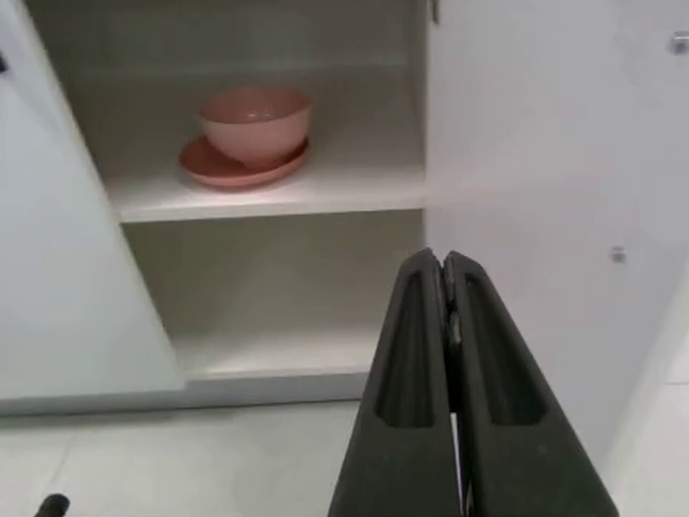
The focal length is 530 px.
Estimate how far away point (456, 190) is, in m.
0.516
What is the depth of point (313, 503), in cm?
76.1
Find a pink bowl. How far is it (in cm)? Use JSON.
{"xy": [272, 128], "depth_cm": 62.3}
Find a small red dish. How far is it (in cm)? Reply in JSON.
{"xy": [216, 169], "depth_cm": 64.9}
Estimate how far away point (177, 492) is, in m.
0.777
